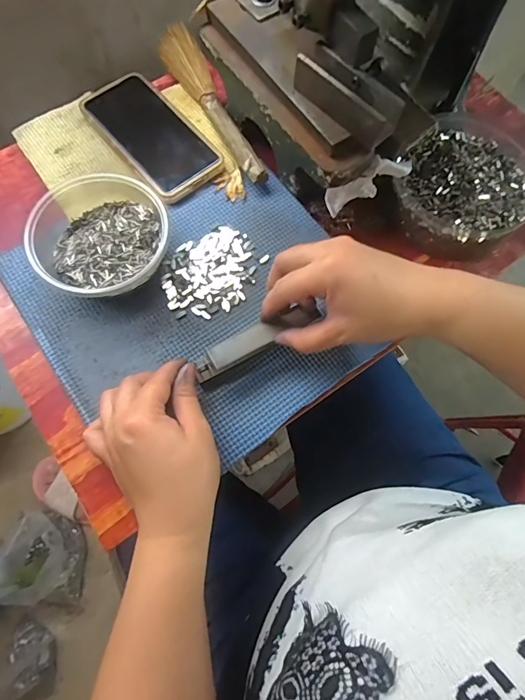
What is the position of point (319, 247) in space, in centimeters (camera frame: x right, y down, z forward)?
(4.1, -7.5, 29.4)

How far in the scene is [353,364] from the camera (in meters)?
0.354

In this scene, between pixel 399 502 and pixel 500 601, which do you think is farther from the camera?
pixel 399 502

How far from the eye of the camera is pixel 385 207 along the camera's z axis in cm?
40.0

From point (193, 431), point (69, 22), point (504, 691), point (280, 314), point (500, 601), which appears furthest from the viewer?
point (69, 22)

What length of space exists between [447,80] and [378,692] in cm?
50.2

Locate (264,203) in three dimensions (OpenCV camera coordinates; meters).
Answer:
(0.002, -0.146, 0.403)

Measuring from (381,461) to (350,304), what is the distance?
9.55 inches

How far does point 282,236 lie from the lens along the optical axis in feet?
1.285

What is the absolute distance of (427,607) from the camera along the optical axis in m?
0.194

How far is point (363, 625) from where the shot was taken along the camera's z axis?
197 millimetres

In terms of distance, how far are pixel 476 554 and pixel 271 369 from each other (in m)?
0.197

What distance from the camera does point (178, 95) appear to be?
17.54 inches

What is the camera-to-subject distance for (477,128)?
0.411 m

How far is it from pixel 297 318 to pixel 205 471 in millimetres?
141

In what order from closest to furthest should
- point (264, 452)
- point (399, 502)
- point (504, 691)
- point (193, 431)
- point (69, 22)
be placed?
point (504, 691) → point (193, 431) → point (399, 502) → point (69, 22) → point (264, 452)

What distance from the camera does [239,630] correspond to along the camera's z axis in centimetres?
38.8

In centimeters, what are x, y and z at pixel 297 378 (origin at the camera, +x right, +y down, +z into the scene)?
(3.0, 2.4, 34.9)

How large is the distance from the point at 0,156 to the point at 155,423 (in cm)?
35.6

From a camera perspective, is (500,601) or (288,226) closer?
(500,601)

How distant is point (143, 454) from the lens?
26.4cm

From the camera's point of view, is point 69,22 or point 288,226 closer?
point 288,226

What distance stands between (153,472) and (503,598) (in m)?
0.200
